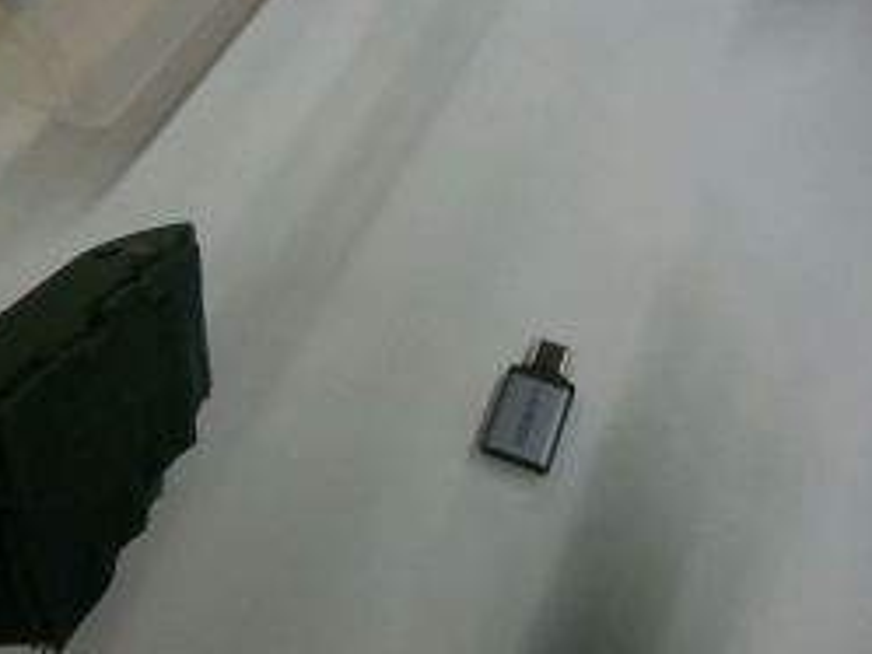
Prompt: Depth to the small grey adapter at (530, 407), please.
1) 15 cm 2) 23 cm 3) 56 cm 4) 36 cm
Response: 1)

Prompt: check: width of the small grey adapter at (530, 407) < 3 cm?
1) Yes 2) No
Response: 1)

